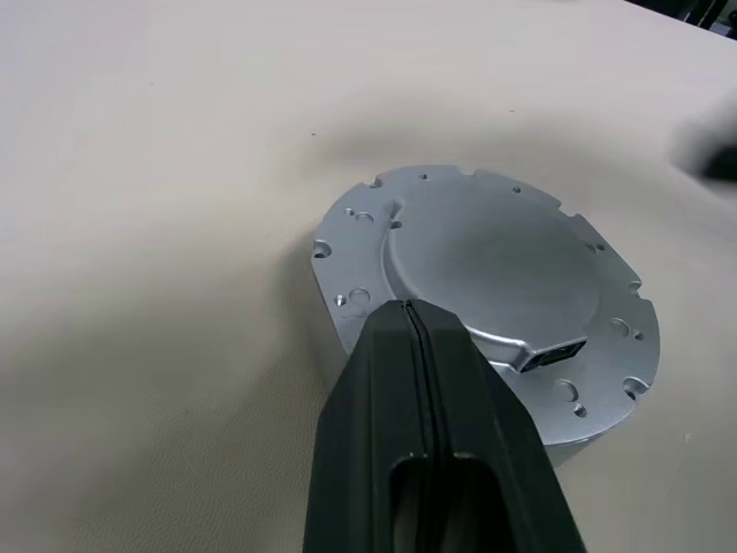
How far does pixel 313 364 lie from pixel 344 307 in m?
0.036

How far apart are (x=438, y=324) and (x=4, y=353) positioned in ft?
0.372

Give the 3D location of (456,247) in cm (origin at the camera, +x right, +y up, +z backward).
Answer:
(2.3, 0.8, -11.7)

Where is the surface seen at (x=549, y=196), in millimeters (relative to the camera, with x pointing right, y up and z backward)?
(59, 27, -147)

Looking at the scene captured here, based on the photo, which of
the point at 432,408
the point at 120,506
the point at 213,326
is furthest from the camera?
the point at 213,326

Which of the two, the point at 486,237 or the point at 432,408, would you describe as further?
the point at 486,237

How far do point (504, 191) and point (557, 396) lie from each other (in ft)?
0.217

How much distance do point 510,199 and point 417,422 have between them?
0.094 m

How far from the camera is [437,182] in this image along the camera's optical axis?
13.9 centimetres

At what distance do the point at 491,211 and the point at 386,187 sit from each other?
0.106 ft

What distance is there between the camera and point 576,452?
105 millimetres

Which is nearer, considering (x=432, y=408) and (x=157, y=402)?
(x=432, y=408)

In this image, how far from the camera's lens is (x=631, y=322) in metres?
0.115

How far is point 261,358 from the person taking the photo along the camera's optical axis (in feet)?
0.427

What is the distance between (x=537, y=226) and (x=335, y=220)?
0.186ft

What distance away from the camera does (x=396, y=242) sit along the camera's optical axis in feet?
0.378

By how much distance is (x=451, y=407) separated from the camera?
0.061 m

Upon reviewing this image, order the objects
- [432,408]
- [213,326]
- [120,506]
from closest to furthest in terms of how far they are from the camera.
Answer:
[432,408], [120,506], [213,326]

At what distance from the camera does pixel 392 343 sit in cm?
7.3

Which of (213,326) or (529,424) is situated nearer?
(529,424)

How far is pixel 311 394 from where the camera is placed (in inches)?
4.97

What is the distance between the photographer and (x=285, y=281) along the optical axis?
0.495 ft

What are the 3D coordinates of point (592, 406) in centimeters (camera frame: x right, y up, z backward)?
(4.9, -2.8, -9.8)
